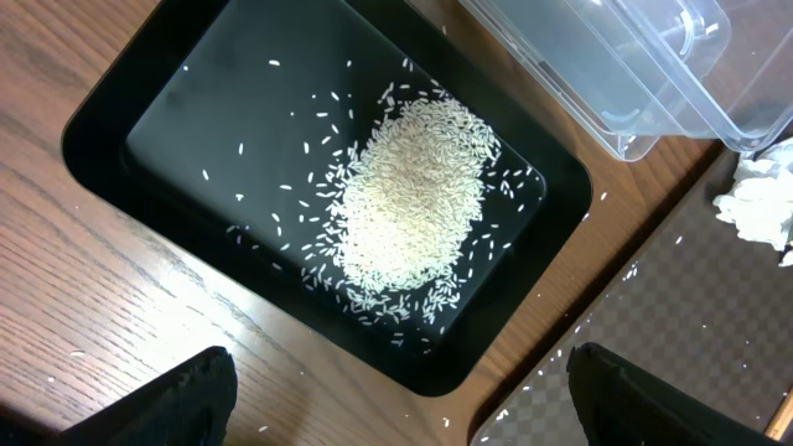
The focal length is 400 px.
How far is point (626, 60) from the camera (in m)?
0.222
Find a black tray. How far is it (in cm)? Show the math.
Position in the image: (191, 97)
Opposite edges: (141, 30), (537, 277)
Span in the image = sqrt((537 - 141)^2 + (277 - 30)^2) = 467 px
True span ≈ 27.5 cm
Distance = focal length * true span / span in the image = 400 * 27.5 / 467 = 23.6 cm
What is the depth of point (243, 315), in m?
0.274
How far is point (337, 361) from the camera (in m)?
0.293
